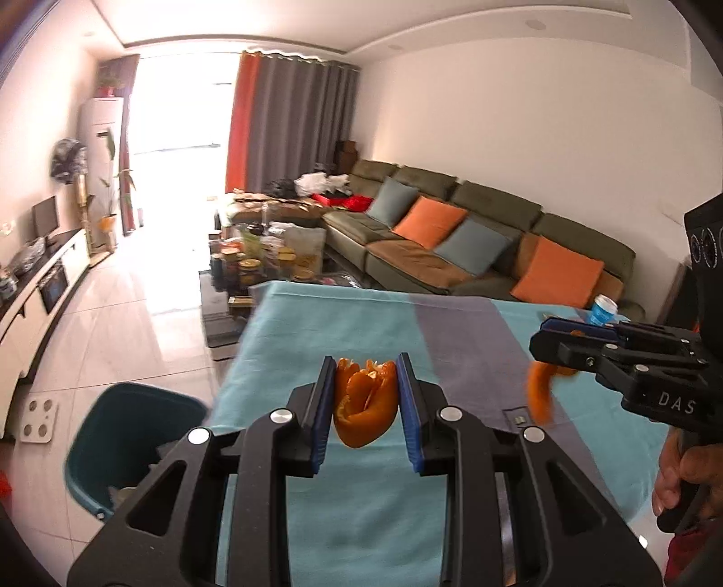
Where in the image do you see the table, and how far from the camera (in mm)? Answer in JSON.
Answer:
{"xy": [375, 510], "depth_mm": 158}

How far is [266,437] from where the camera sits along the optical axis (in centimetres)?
6.9

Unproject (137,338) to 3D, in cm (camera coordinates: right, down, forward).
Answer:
(-129.8, 26.8, 117.3)

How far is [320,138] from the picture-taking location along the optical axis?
3309 mm

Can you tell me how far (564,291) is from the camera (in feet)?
3.773

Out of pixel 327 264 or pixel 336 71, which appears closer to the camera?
pixel 327 264

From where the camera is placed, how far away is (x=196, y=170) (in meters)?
3.185

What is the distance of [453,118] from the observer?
2066 mm

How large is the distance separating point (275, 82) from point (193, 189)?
74.60 inches

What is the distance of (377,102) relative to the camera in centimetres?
288.2

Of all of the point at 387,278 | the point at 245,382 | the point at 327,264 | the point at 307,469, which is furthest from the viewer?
the point at 387,278

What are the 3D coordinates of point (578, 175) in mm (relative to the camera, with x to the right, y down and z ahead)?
(1399, -761, 1292)

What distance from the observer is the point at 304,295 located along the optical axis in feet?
1.360

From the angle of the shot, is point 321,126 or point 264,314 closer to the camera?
point 264,314

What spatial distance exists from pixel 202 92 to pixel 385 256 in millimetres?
3596

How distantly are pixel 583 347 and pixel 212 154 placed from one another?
4.372 meters

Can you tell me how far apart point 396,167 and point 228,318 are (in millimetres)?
2265

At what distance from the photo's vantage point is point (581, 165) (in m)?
1.253
